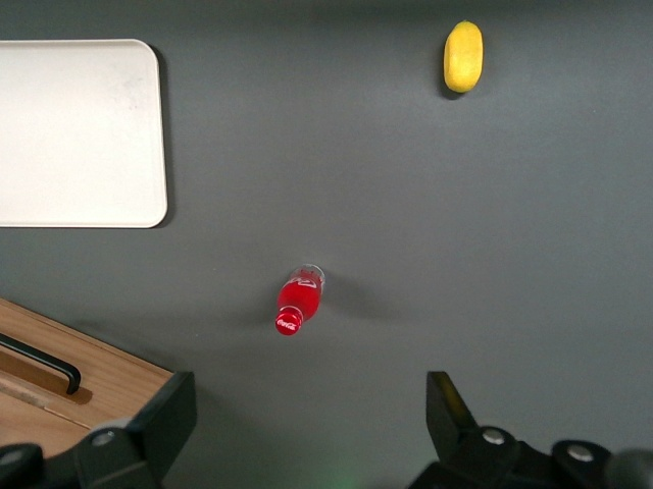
<question>Which object lies further away from the lens, the surface at (114, 222) or the handle at (46, 363)?</question>
<answer>the surface at (114, 222)</answer>
<question>The surface at (444, 288) — depth, in inches?</question>
<answer>23.6 inches</answer>
<question>What distance is the surface at (136, 174) from the camera at, in inches?</question>
<answer>23.3 inches</answer>
<question>So how far away from us is the surface at (268, 441) in this picture, in inches?</question>
<answer>25.6 inches</answer>
<question>The surface at (200, 378) vs the surface at (460, 432): is the first one farther from the camera?</question>
<answer>yes</answer>
<question>Camera-to-surface at (331, 302) range, in inches?</question>
<answer>24.0 inches</answer>
